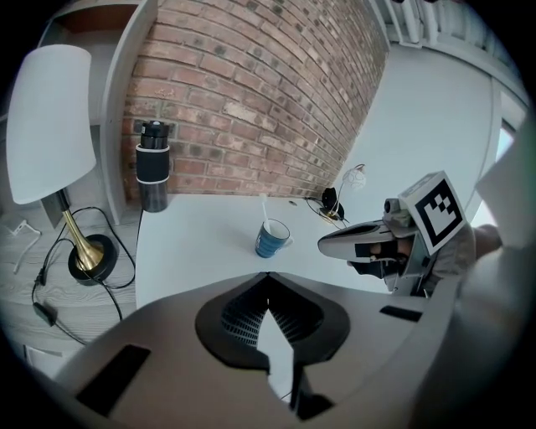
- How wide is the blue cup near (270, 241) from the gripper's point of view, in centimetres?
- 9.9 centimetres
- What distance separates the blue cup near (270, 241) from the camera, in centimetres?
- 30.3 centimetres
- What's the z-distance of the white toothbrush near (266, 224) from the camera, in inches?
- 12.7 inches
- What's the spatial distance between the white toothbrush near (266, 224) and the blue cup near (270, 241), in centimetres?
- 4.7 centimetres
